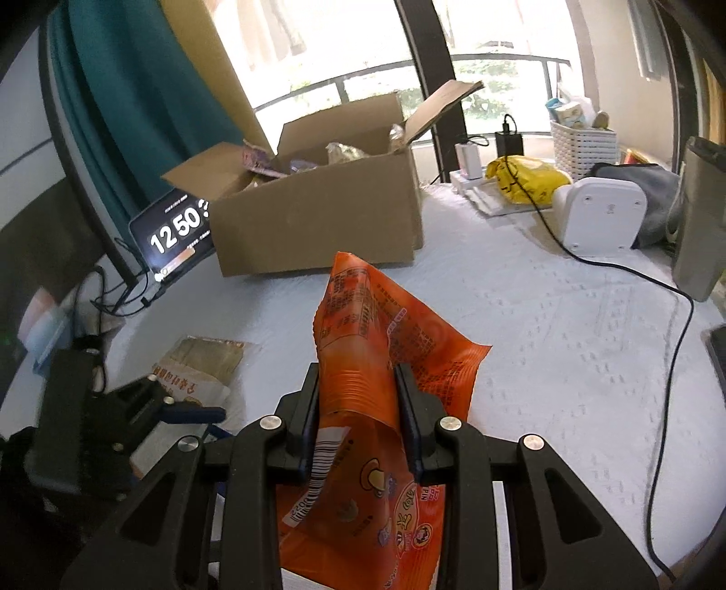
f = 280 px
Prompt: Any orange snack bag in view? Return a boolean.
Response: true

Prompt: the depth at the open cardboard box @ (317,208), in millimeters? Just the number.
Response: 290

Prompt: Locate a tablet clock with one point.
Response: (174,236)

Prompt: Is a yellow bag in the frame? Return a boolean.
Response: true

Prompt: What's the z-distance of the spot at pixel (468,159) from the camera, in millimeters? Just the number.
Response: 376

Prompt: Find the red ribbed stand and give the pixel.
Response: not found

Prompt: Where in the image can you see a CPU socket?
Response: CPU socket not visible

